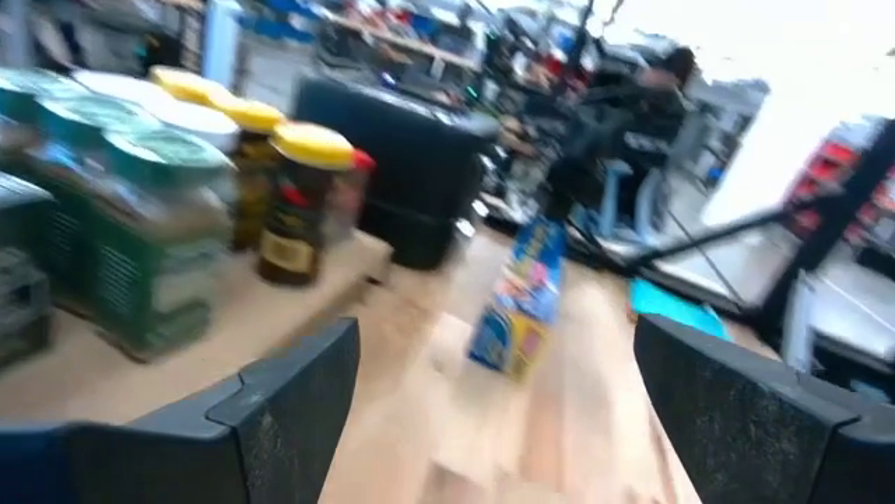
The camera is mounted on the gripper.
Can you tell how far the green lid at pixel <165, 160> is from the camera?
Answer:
20.0 cm
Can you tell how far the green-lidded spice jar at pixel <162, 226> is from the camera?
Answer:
20.8 cm
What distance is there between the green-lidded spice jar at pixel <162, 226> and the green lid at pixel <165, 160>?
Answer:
3.1 cm
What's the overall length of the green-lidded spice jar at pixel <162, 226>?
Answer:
11.3 cm
